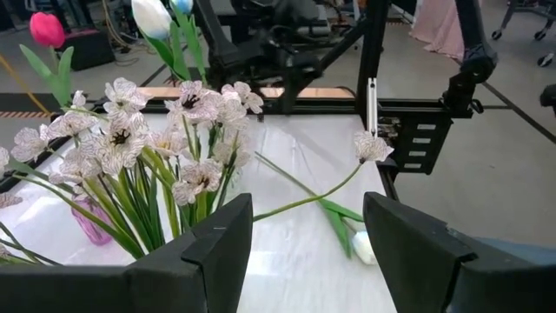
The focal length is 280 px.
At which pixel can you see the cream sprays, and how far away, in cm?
(131, 140), 16.1 cm

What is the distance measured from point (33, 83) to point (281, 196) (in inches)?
158.70

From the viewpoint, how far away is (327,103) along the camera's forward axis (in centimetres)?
79.3

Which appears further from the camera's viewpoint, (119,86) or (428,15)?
(428,15)

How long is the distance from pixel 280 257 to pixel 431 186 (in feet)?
5.683

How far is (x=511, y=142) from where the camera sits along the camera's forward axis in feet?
7.363

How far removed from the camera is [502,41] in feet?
14.258

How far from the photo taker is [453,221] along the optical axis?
160.8cm

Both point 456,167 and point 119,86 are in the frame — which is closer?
point 119,86

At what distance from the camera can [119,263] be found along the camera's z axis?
0.413 m

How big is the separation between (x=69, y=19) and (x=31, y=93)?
5.667 feet

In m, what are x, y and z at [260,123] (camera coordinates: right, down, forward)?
(-0.052, -0.094, 0.733)

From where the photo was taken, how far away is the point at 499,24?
4.443 meters

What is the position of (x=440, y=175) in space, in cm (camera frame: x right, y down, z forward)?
(111.0, 11.0, 193.4)

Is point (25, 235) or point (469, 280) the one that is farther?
point (25, 235)

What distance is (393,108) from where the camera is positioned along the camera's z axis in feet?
2.519

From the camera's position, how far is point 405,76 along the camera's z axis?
10.825 feet

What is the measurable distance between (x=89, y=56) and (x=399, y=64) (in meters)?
4.013
